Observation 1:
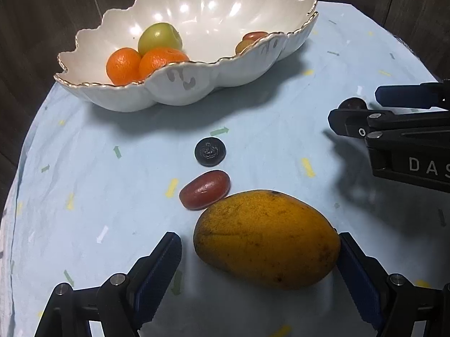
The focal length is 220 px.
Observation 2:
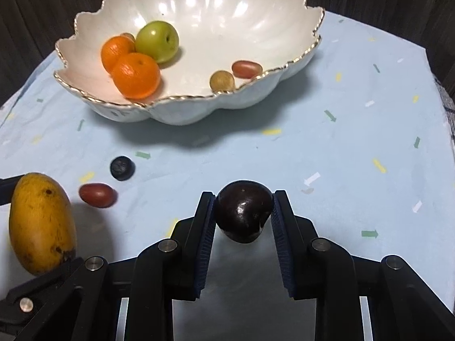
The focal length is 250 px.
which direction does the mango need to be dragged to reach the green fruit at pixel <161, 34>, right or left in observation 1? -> left
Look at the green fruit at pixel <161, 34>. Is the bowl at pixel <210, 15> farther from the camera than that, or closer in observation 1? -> farther
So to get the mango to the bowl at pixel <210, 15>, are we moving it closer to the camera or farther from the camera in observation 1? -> farther
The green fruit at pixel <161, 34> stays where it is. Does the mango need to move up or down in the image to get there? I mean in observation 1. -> up
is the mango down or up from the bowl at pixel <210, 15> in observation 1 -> down
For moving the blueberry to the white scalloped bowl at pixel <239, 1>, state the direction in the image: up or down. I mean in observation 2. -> up
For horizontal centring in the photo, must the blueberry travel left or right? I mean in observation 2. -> right
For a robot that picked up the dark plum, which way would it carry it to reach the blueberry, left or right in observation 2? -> left
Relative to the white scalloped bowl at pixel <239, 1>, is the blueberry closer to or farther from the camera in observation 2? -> closer
